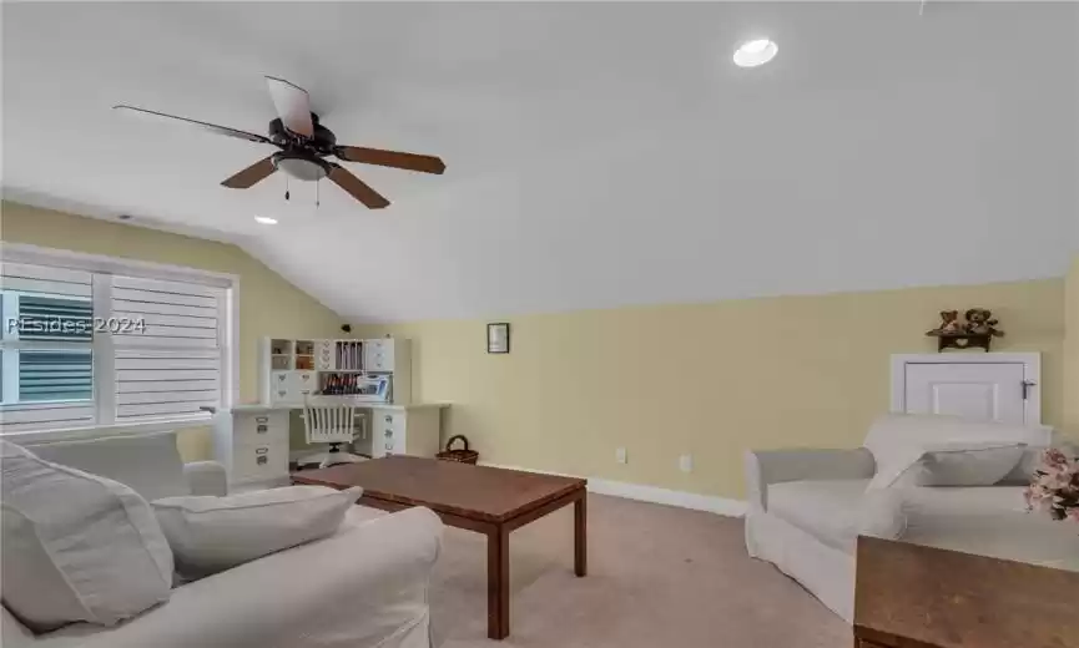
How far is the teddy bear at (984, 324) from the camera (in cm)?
307.8
